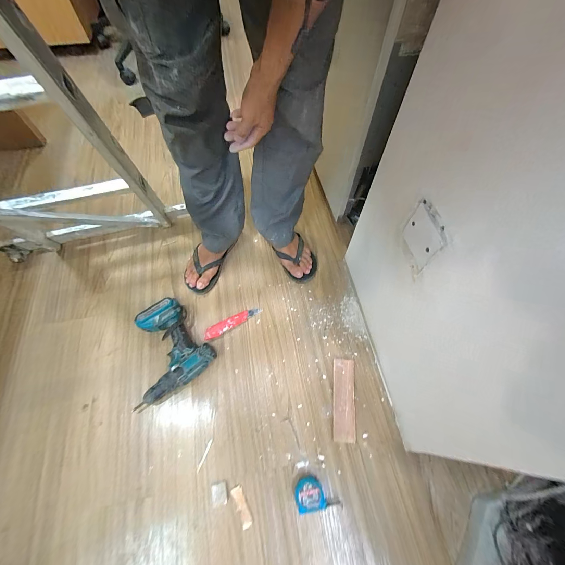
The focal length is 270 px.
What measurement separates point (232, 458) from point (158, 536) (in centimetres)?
19.8

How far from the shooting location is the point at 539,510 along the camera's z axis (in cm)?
52.6

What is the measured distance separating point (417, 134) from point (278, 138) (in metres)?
0.285

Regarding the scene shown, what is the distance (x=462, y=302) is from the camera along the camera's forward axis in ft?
1.296

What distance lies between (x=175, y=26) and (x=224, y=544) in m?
0.948

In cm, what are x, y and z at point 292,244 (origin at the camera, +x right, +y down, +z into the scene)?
(3.2, -11.3, 82.6)

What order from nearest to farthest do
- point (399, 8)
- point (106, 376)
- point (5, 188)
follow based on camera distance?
point (399, 8), point (106, 376), point (5, 188)

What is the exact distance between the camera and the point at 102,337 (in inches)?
29.26

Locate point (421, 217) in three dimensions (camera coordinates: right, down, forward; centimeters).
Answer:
(22.9, -10.6, 44.9)

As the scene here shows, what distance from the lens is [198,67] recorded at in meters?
0.487

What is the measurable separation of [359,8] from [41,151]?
4.044ft

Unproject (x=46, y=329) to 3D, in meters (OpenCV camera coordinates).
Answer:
(-0.646, 0.130, 0.749)

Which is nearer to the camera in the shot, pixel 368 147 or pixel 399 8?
pixel 399 8

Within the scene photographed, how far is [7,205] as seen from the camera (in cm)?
63.2

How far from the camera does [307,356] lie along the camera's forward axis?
730 mm

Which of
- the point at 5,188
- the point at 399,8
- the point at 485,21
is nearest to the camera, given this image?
the point at 485,21

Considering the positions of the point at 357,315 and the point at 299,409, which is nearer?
the point at 299,409

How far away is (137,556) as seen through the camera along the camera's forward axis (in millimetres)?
543

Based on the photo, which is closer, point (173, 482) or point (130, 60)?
point (173, 482)

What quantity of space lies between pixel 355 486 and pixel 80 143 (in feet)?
4.770

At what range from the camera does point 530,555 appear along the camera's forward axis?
514mm

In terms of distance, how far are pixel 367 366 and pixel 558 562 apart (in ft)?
1.501

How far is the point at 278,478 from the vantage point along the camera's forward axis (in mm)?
605
